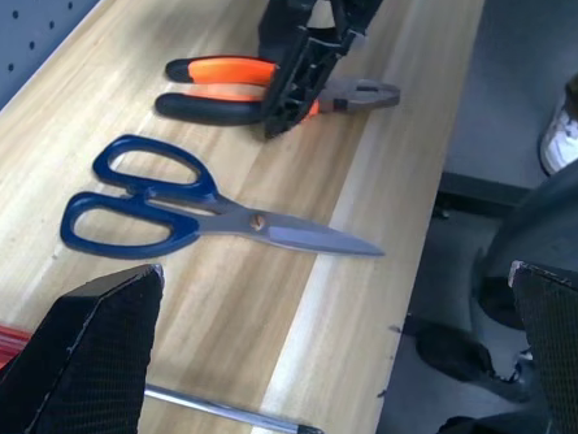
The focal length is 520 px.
Would you say pixel (272, 161) or pixel (186, 341) is farther from the camera?
pixel (272, 161)
Work out how far pixel (25, 295) is from the camera's viewpoint. Roughly is fine.
about 26 centimetres
Tell me the distance between the camera and pixel (238, 238). Roughly is fine.
about 28 centimetres
What is the distance between the camera and pixel (308, 72)? Roughly is fine.
about 28 centimetres
Along the camera's depth axis, how much farther is pixel (230, 43) than pixel (400, 182)? Roughly is fine.
about 6 centimetres
Any idea how far pixel (308, 72) is from pixel (25, 295)? Roughly is fine.
about 19 centimetres
